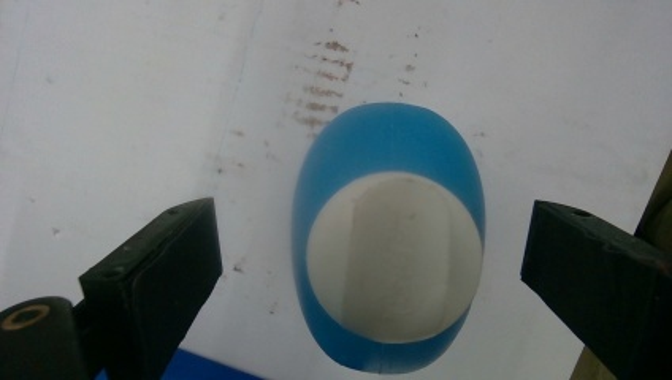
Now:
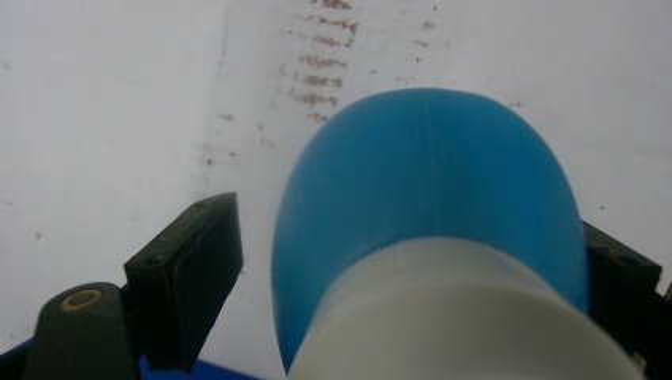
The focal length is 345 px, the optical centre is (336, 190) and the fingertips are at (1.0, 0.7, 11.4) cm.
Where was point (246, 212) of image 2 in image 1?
[247, 217]
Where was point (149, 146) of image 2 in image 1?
[167, 155]
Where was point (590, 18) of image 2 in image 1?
[537, 69]
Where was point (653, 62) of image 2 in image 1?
[586, 107]
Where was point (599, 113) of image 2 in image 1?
[546, 144]
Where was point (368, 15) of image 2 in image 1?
[362, 57]
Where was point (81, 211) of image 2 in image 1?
[98, 210]
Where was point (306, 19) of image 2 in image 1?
[311, 57]
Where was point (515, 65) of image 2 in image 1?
[479, 103]
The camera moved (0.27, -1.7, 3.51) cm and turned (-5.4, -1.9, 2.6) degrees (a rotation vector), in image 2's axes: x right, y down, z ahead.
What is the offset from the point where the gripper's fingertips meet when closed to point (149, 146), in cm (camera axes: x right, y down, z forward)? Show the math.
In image 1: (167, 155)
Lens distortion: small
Without the rotation = (167, 155) rotated by (5.4, 1.9, -2.6) degrees = (177, 130)
Disparity in x = 177 − 149 = 28 px
Pixels from centre = 177 − 336 = -159 px
Depth = (focal length × move right − pixels from centre × move ahead) / disparity = (345 × 0.27 − (-159) × 3.51) / 28 = (93.15 − (-558.09)) / 28 = 651.24 / 28 = 23.3 cm
Right of the camera = (x − centre x) × depth / focal length = (149 − 336) × 23.3 / 345 = -12.6 cm
Down from the camera = (y − centre y) × depth / focal length = (146 − 190) × 23.3 / 345 = -3.0 cm
From the fingertips = (right, down, depth) − fingertips = (-12.6, -3.0, 23.3) − (1.0, 0.7, 11.4) = (-13.6, -3.7, 11.9) cm
Between the fingers? no
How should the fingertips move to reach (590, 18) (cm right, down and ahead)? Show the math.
In image 1: (537, 69)
Lens distortion: small
Without the rotation = (537, 69) rotated by (5.4, 1.9, -2.6) degrees = (554, 18)
Disparity in x = 554 − 590 = -36 px
Pixels from centre = 554 − 336 = 218 px
Depth = (focal length × move right − pixels from centre × move ahead) / disparity = (345 × 0.27 − 218 × 3.51) / (-36) = (93.15 − 765.18) / (-36) = -672.03 / (-36) = 18.7 cm
Right of the camera ≈ 13.9 cm
Down from the camera ≈ -9.5 cm
From the fingertips = (right, down, depth) − fingertips = (13.9, -9.5, 18.7) − (1.0, 0.7, 11.4) = (12.9, -10.2, 7.3) cm
Between the fingers? no
